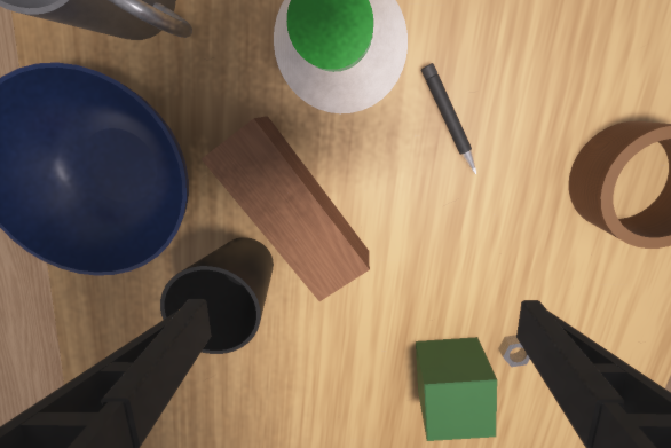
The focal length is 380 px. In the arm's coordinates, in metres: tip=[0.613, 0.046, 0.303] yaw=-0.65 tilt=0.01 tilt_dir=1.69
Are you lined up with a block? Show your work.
Block: at (289, 206)
Spot straight below the gripper: (366, 166)
Error right in the image ≈ -0.060 m
Error up in the image ≈ -0.025 m
Image right, in the arm's axes = (cos(yaw), sin(yaw)) = (cos(-0.65), sin(-0.65)) = (0.796, -0.605)
Image up, in the arm's axes = (-sin(yaw), cos(yaw)) = (0.605, 0.796)
Move = error right · image right + error up · image up = -0.060 · (0.796, -0.605) + (-0.025) · (0.605, 0.796) = (-0.063, 0.016) m
Target = tip + move = (0.613, 0.046) + (-0.063, 0.016) = (0.550, 0.062) m
Distance to move = √((-0.063)² + 0.016²) = 0.065 m
Lined up (within 0.02 m)? 0.065 ≥ 0.02, so no
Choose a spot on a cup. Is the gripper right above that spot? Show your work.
Cup: at (226, 292)
Spot straight below the gripper: (366, 166)
Error right in the image ≈ -0.124 m
Error up in the image ≈ -0.111 m
Image right, in the arm's axes = (cos(yaw), sin(yaw)) = (cos(-0.65), sin(-0.65)) = (0.796, -0.605)
Image up, in the arm's axes = (-sin(yaw), cos(yaw)) = (0.605, 0.796)
Move = error right · image right + error up · image up = -0.124 · (0.796, -0.605) + (-0.111) · (0.605, 0.796) = (-0.166, -0.013) m
Target = tip + move = (0.613, 0.046) + (-0.166, -0.013) = (0.447, 0.033) m
Distance to move = √((-0.166)² + (-0.013)²) = 0.167 m
Lined up (within 0.02 m)? 0.167 ≥ 0.02, so no
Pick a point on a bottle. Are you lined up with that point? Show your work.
Bottle: at (340, 40)
Spot straight below the gripper: (366, 166)
Error right in the image ≈ -0.009 m
Error up in the image ≈ 0.075 m
Image right, in the arm's axes = (cos(yaw), sin(yaw)) = (cos(-0.65), sin(-0.65)) = (0.796, -0.605)
Image up, in the arm's axes = (-sin(yaw), cos(yaw)) = (0.605, 0.796)
Move = error right · image right + error up · image up = -0.009 · (0.796, -0.605) + 0.075 · (0.605, 0.796) = (0.038, 0.065) m
Target = tip + move = (0.613, 0.046) + (0.038, 0.065) = (0.651, 0.111) m
Distance to move = √(0.038² + 0.065²) = 0.075 m
Lined up (within 0.02 m)? 0.075 ≥ 0.02, so no
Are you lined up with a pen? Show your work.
Pen: at (448, 114)
Spot straight below the gripper: (366, 166)
Error right in the image ≈ 0.065 m
Error up in the image ≈ 0.045 m
Image right, in the arm's axes = (cos(yaw), sin(yaw)) = (cos(-0.65), sin(-0.65)) = (0.796, -0.605)
Image up, in the arm's axes = (-sin(yaw), cos(yaw)) = (0.605, 0.796)
Move = error right · image right + error up · image up = 0.065 · (0.796, -0.605) + 0.045 · (0.605, 0.796) = (0.079, -0.004) m
Target = tip + move = (0.613, 0.046) + (0.079, -0.004) = (0.692, 0.042) m
Distance to move = √(0.079² + (-0.004)²) = 0.079 m
Lined up (within 0.02 m)? 0.079 ≥ 0.02, so no
